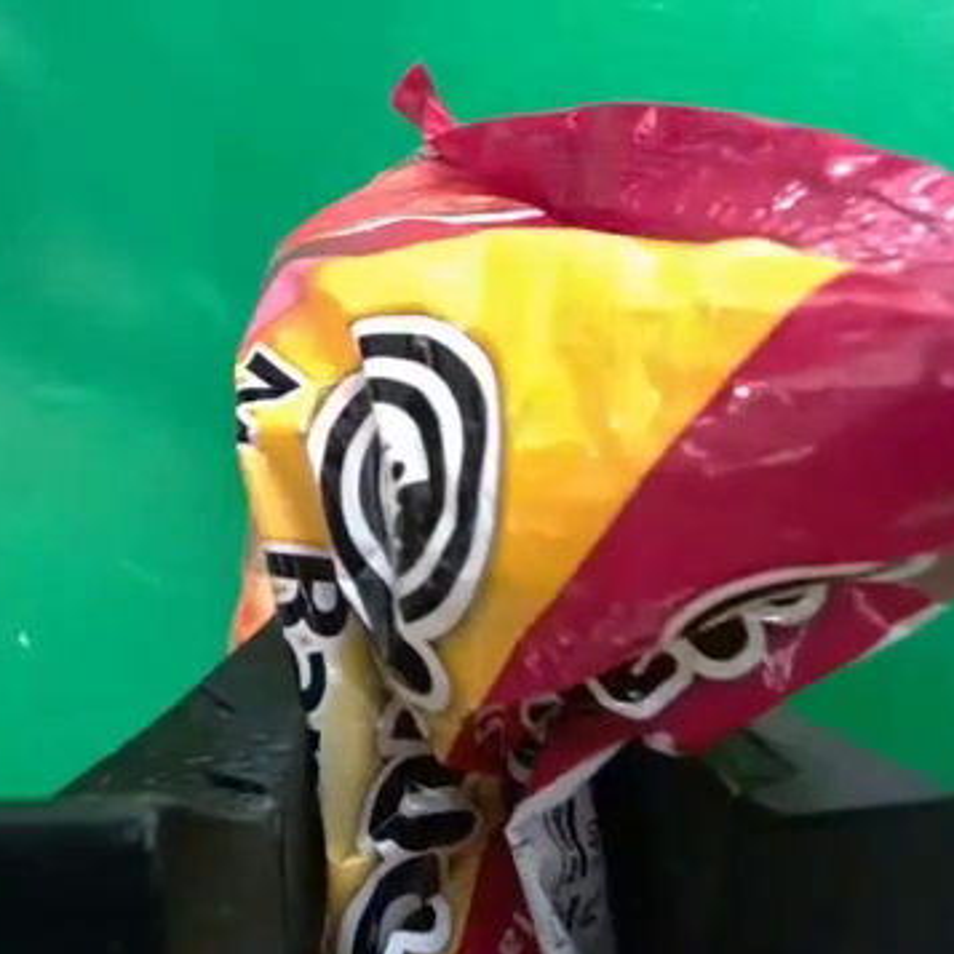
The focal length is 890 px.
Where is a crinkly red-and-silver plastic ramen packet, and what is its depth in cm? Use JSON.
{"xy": [680, 370], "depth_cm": 5.8}
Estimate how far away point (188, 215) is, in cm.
25.6
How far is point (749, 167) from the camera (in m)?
0.070
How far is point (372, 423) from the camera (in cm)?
6.8
